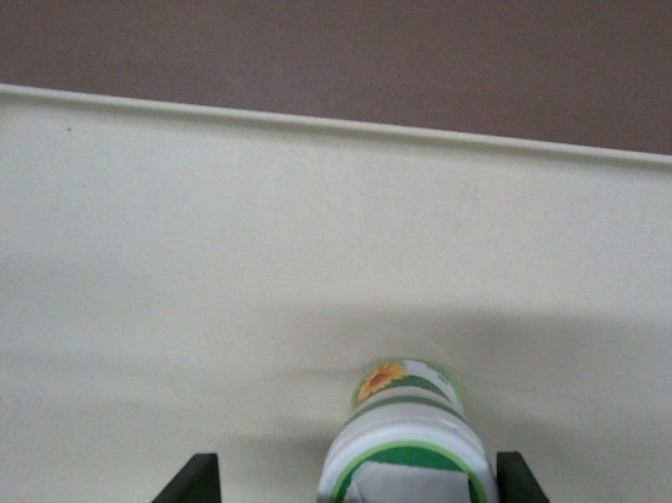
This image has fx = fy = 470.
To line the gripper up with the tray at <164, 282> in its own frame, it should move 92mm to the left and 51mm up.
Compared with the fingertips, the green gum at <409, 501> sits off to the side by 15mm to the right.
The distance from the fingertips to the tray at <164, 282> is 122mm.
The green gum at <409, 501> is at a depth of 135mm.
